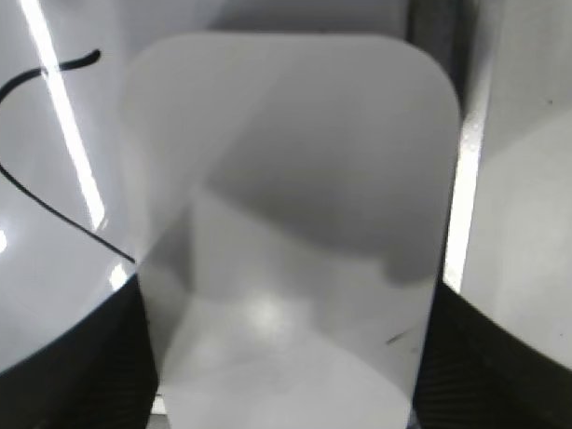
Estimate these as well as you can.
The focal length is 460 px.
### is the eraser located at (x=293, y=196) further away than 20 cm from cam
Nope.

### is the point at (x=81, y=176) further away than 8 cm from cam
Yep.

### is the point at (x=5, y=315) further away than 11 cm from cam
Yep.

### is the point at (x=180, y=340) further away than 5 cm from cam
Yep.

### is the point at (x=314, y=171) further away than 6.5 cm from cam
Yep.

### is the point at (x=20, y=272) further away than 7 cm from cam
Yep.

